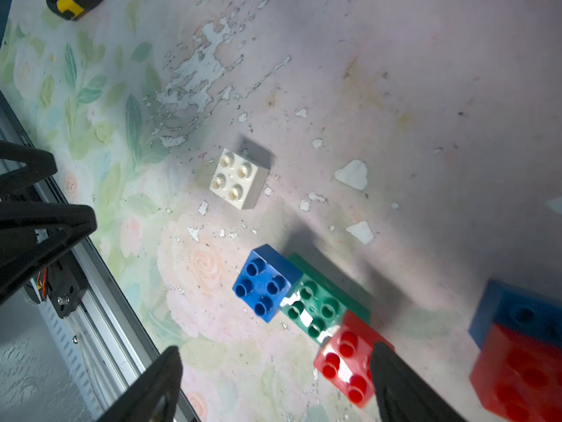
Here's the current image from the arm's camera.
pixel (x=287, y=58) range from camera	17 centimetres
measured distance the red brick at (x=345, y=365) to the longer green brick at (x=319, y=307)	3 centimetres
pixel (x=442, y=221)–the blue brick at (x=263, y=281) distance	11 centimetres
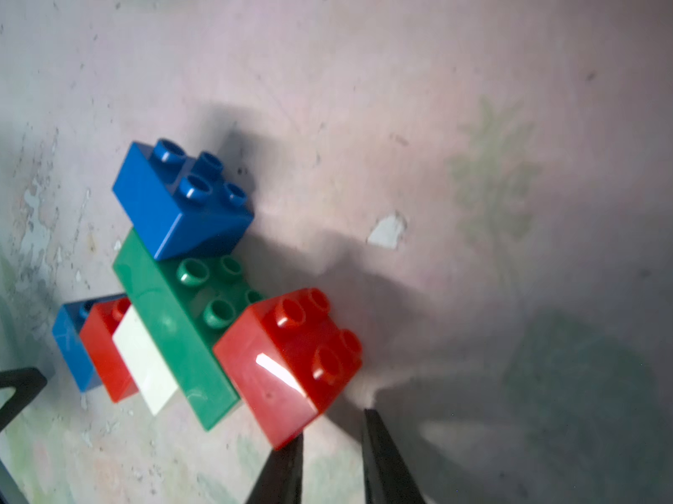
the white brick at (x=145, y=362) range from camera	10 centimetres
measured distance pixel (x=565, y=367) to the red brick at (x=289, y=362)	7 centimetres
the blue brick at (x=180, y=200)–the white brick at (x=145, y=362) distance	6 centimetres
